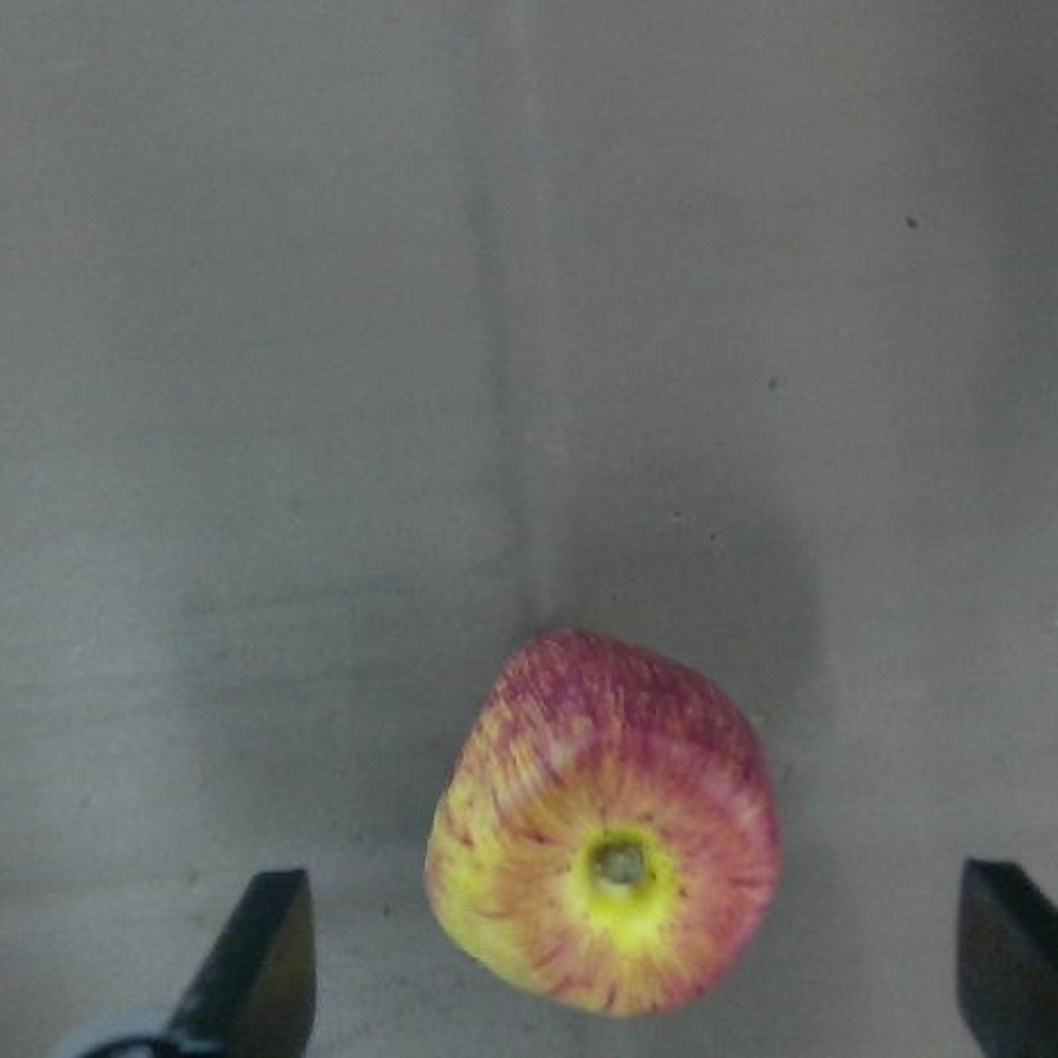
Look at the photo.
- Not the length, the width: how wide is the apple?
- 61 mm
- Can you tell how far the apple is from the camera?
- 187 mm
